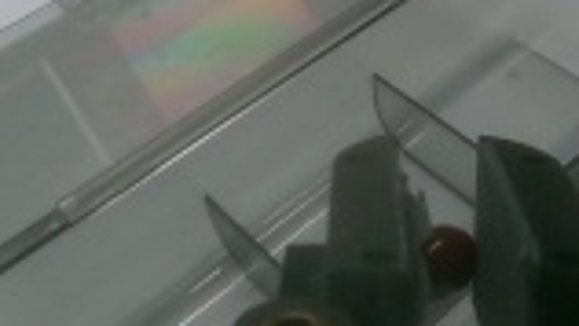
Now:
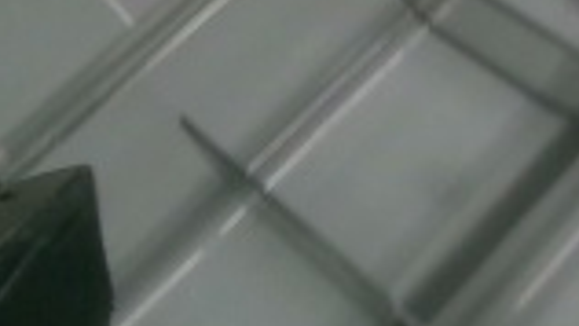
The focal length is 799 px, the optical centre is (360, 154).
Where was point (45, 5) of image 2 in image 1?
[93, 106]
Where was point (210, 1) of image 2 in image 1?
[243, 107]
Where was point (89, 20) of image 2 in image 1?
[128, 121]
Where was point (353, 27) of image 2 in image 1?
[343, 145]
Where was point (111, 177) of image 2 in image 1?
[135, 244]
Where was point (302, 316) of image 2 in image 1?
out of view
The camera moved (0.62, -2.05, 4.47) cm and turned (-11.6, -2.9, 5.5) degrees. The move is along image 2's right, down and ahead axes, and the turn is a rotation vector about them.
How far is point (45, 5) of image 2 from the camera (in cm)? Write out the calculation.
Same point in image 1: (93, 106)
Lens distortion: small
With the camera's turn undone = (93, 106) rotated by (11.6, 2.9, -5.5) degrees = (119, -34)
Disparity in x = 119 − 45 = 74 px
Pixels from centre = 119 − 360 = -241 px
Depth = (focal length × move right − pixels from centre × move ahead) ÷ disparity = (799 × 0.62 − (-241) × 4.47) ÷ 74 = (495.38 − (-1077.27)) ÷ 74 = 1572.65 ÷ 74 = 21.3 cm
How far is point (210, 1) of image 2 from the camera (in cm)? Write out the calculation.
Same point in image 1: (243, 107)
Lens distortion: small
With the camera's turn undone = (243, 107) rotated by (11.6, 2.9, -5.5) degrees = (269, -49)
Disparity in x = 269 − 210 = 59 px
Pixels from centre = 269 − 360 = -91 px
Depth = (focal length × move right − pixels from centre × move ahead) ÷ disparity = (799 × 0.62 − (-91) × 4.47) ÷ 59 = (495.38 − (-406.77)) ÷ 59 = 902.15 ÷ 59 = 15.3 cm
